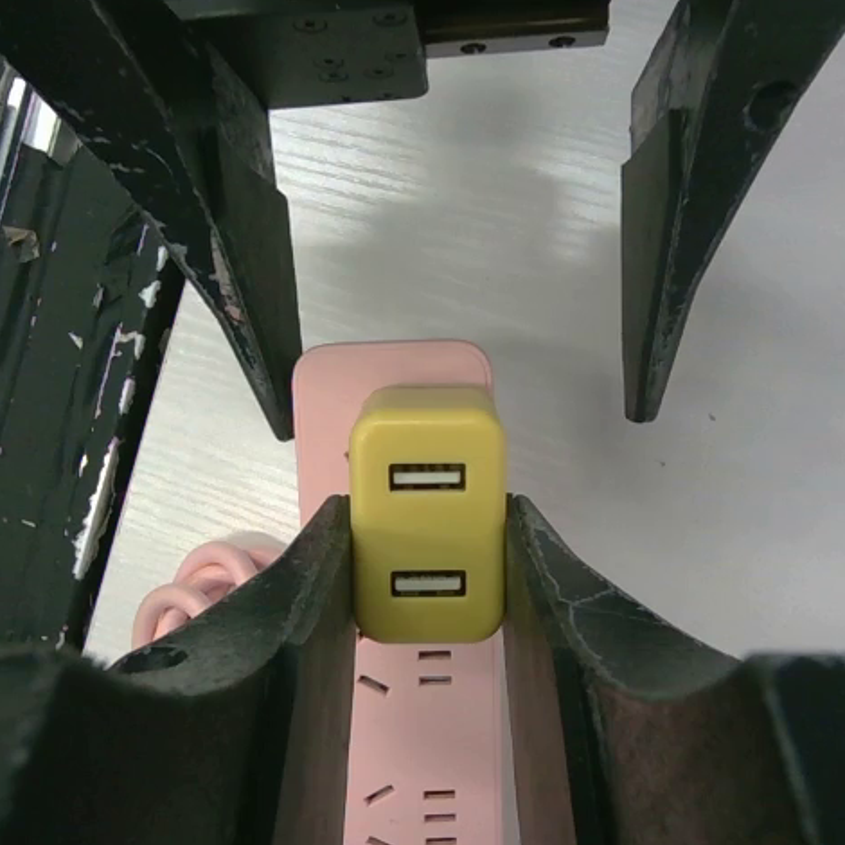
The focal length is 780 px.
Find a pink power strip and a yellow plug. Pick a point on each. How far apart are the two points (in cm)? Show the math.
Pink power strip: pixel (423, 761), depth ≈ 16.4 cm
Yellow plug: pixel (428, 437), depth ≈ 12.5 cm
Offset across the image ≈ 6.9 cm
Depth offset = 16.4 - 12.5 = 3.9 cm
Distance = √(offset across the image² + depth offset²) = √(6.9² + 3.9²) = 7.9 cm
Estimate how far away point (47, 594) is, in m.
0.25
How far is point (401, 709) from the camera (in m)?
0.16
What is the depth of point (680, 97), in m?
0.13
